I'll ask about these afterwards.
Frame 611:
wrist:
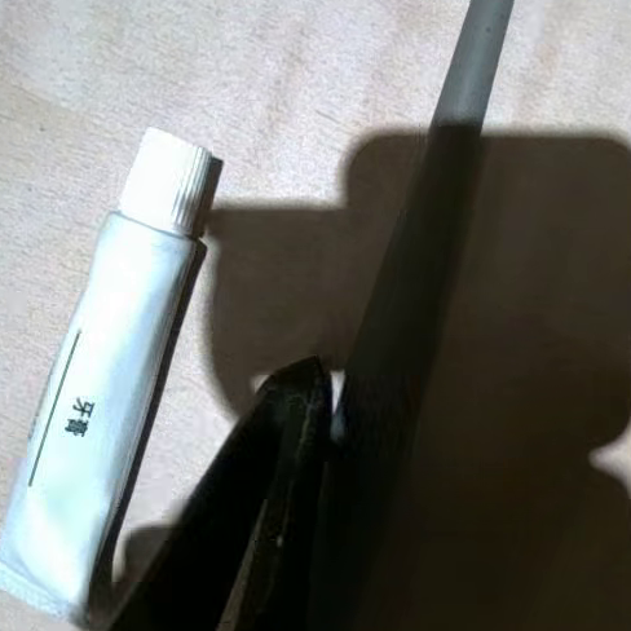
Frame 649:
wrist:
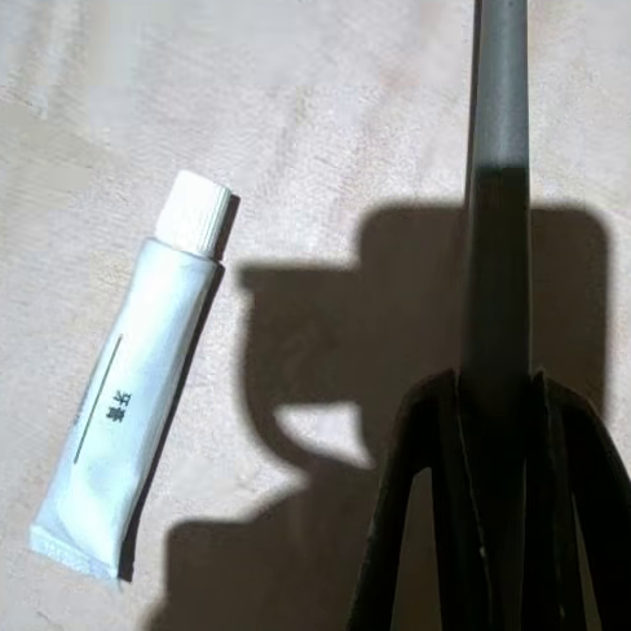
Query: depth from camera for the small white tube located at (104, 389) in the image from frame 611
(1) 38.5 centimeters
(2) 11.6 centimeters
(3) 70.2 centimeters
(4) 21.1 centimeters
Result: 2
